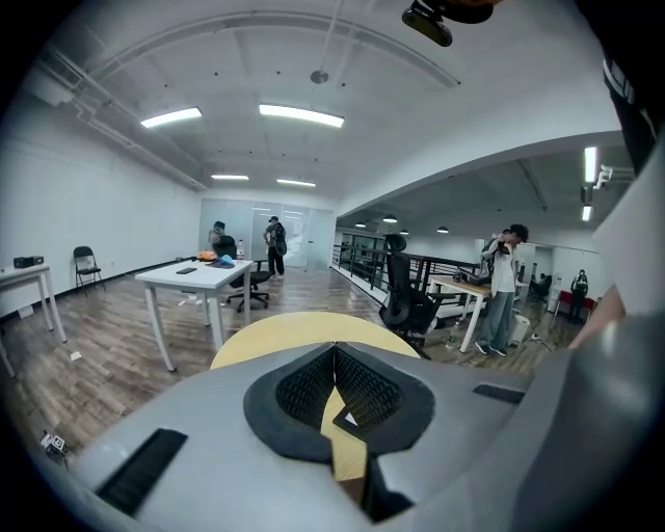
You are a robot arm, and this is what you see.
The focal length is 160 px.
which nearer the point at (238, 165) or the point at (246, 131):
the point at (246, 131)
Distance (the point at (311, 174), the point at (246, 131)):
2.82 meters
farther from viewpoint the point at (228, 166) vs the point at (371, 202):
the point at (228, 166)
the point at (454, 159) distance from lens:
1.41 meters
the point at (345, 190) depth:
5.44 meters
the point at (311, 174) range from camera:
5.40 meters
